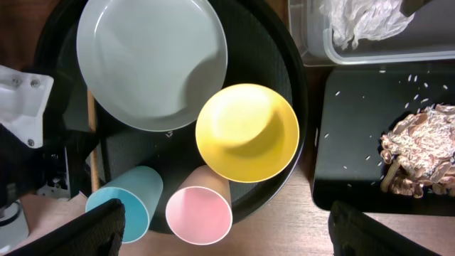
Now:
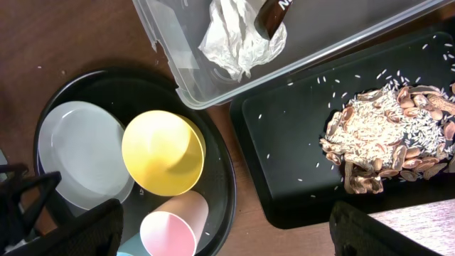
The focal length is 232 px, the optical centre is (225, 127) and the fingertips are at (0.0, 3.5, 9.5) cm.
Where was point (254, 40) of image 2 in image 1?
[378, 10]
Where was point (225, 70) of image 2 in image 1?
[332, 29]
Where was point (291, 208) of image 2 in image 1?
[327, 191]
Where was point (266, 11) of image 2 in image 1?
out of view
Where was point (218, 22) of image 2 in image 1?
out of view
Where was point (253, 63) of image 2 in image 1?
[362, 35]
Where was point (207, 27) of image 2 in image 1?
out of view
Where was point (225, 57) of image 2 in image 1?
[336, 16]
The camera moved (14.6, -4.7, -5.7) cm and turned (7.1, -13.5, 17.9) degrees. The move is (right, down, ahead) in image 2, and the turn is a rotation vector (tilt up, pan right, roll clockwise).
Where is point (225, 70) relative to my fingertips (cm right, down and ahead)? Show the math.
Same point in image 1: (332, 29)
Lens distortion: small
With the camera's turn undone = (332, 29) rotated by (-7.1, 13.5, -17.9) degrees = (362, 12)
Parallax in x = 362 − 225 = 137 px
Pixels from centre = 362 − 225 = 137 px
Depth = (focal length × move right − pixels from centre × move ahead) ÷ parallax = (232 × 14.6 − 137 × (-5.7)) ÷ 137 = (3387.2 − (-780.9)) ÷ 137 = 4168.1 ÷ 137 = 30.4 cm
Right of the camera ≈ -0.1 cm
Down from the camera ≈ -7.6 cm
From the fingertips = (right, down, depth) − fingertips = (-0.1, -7.6, 30.4) − (0.0, 3.5, 9.5) = (-0.1, -11.1, 20.9) cm
Would closing now pinch that exact spot? no
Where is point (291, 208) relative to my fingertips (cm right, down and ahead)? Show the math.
Same point in image 1: (327, 191)
Lens distortion: small
With the camera's turn undone = (327, 191) rotated by (-7.1, 13.5, -17.9) degrees = (430, 184)
Parallax in x = 430 − 291 = 139 px
Pixels from centre = 430 − 225 = 205 px
Depth = (focal length × move right − pixels from centre × move ahead) ÷ parallax = (232 × 14.6 − 205 × (-5.7)) ÷ 139 = (3387.2 − (-1168.5)) ÷ 139 = 4555.7 ÷ 139 = 32.8 cm
Right of the camera ≈ 9.5 cm
Down from the camera ≈ 11.4 cm
From the fingertips = (right, down, depth) − fingertips = (9.5, 11.4, 32.8) − (0.0, 3.5, 9.5) = (9.5, 7.9, 23.3) cm
Would closing now pinch that exact spot? no
